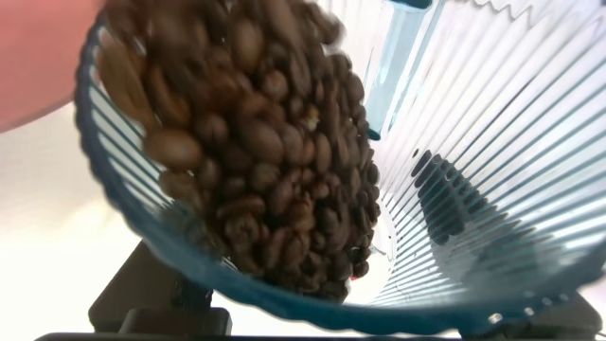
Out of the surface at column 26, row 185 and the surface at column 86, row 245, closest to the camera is the surface at column 26, row 185.
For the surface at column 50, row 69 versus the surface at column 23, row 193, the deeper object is the surface at column 23, row 193.
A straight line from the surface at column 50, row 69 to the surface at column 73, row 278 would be 0.180m long.
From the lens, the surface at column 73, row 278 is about 0.207m away.
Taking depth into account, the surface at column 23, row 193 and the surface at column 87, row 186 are 0.039m apart.
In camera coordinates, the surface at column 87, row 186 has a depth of 0.193m.
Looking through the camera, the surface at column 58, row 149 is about 0.165m away.
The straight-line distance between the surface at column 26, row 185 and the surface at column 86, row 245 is 0.070m.
